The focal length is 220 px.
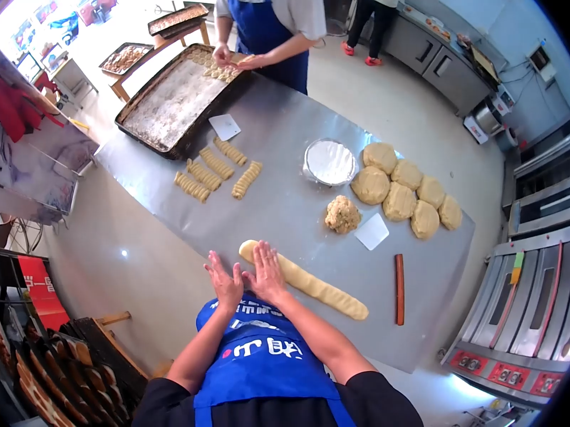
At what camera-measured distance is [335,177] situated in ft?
2.590

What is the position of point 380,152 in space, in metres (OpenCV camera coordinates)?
(0.384, -0.239, 0.793)

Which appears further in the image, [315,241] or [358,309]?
[315,241]

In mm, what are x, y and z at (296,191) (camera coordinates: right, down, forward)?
(40, -78, 783)

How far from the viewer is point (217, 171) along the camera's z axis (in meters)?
0.762

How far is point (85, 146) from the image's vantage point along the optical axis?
1296mm

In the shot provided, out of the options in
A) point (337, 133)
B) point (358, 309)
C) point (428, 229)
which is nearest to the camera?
point (358, 309)

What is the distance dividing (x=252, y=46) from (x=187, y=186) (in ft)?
2.173

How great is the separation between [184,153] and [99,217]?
55.88 inches

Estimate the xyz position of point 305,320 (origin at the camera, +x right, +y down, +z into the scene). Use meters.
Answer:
(0.057, 0.275, 0.515)

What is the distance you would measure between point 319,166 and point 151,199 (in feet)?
2.121

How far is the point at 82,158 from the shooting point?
1362 millimetres

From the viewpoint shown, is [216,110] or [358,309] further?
[216,110]

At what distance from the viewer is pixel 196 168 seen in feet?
2.449

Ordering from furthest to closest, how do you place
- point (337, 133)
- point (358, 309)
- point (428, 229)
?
point (337, 133)
point (428, 229)
point (358, 309)

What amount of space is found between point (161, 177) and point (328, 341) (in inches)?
31.18

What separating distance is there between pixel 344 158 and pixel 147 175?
0.779m

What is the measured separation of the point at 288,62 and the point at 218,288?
96.4cm

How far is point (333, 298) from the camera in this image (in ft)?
2.238

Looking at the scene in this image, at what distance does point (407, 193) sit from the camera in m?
0.768

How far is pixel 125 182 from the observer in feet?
2.386

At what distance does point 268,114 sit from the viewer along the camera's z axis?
898mm

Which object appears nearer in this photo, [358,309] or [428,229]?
[358,309]
